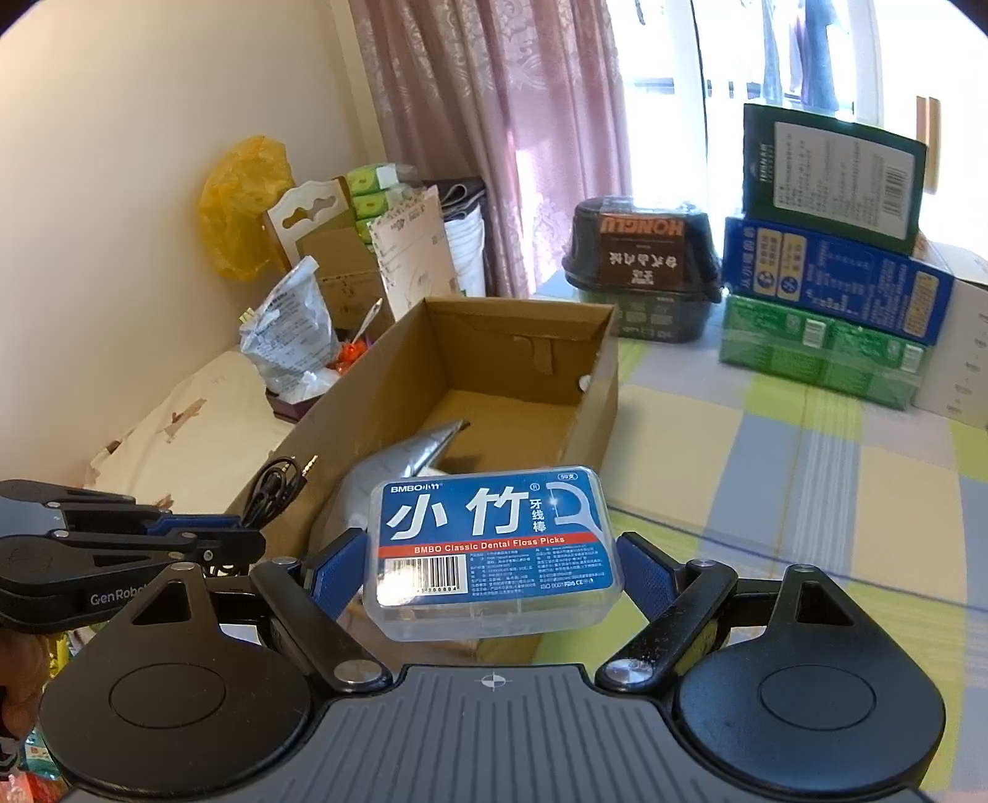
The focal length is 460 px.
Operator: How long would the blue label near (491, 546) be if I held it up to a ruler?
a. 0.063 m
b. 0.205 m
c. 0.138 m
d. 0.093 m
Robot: a
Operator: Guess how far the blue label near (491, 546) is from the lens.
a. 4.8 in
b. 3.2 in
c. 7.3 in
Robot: a
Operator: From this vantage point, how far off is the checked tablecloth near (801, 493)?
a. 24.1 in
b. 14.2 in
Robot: b
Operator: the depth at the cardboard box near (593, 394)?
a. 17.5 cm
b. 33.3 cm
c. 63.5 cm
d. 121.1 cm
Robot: b
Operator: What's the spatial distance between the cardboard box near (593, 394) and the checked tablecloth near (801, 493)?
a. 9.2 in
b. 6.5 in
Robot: a
